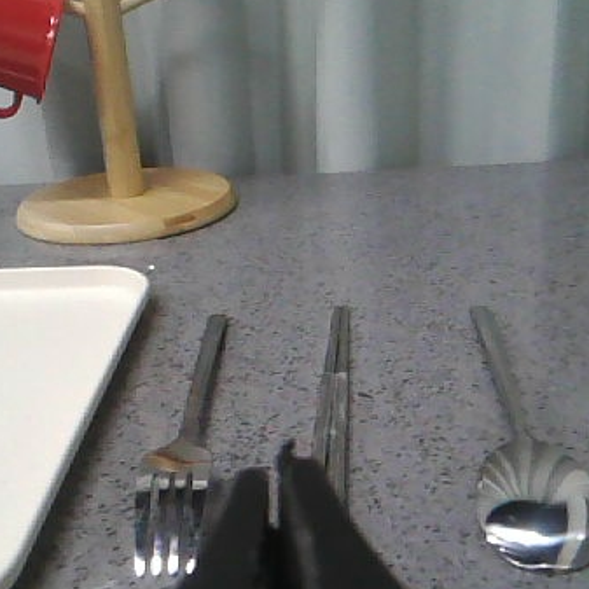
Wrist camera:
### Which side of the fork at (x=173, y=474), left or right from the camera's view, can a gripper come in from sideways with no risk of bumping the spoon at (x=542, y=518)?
left

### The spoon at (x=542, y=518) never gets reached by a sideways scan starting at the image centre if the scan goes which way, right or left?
left

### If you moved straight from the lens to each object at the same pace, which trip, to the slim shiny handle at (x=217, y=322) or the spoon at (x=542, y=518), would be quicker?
the spoon

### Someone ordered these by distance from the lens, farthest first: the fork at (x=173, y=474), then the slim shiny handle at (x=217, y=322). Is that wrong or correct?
wrong

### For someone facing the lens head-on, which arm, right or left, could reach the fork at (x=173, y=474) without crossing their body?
right

